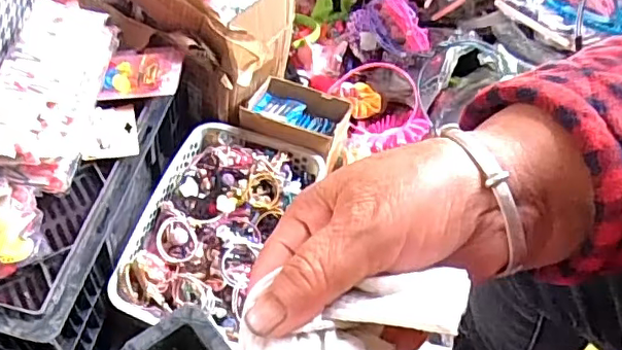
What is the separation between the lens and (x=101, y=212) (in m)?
0.601

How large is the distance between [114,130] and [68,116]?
7.8 cm

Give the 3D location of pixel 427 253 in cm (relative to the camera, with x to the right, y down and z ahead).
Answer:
(4.2, 2.9, 21.5)

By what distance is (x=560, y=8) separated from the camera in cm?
89.0

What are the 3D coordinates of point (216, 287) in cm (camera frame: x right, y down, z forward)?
(-10.7, 12.8, 65.3)

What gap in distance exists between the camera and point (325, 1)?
103.7 centimetres

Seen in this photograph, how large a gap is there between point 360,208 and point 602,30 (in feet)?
2.683

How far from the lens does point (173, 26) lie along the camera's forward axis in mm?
738

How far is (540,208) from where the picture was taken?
23.3 cm

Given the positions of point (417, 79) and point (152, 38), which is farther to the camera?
point (417, 79)

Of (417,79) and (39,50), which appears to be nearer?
(39,50)

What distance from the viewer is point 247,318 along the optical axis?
211mm

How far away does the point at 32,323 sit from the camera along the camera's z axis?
0.521m

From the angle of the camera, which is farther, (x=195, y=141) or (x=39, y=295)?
(x=195, y=141)

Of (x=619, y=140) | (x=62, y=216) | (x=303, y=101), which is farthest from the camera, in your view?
(x=303, y=101)

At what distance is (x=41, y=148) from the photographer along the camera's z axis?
554mm

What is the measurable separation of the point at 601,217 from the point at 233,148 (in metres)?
0.606

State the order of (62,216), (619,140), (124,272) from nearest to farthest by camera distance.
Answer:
(619,140), (62,216), (124,272)

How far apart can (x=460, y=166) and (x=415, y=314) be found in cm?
5.9

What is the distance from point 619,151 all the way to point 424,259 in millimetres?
83

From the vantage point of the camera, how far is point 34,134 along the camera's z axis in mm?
557

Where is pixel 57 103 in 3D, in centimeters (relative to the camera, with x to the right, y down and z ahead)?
(-26.2, -7.4, 58.3)

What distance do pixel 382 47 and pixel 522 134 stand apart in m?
0.812
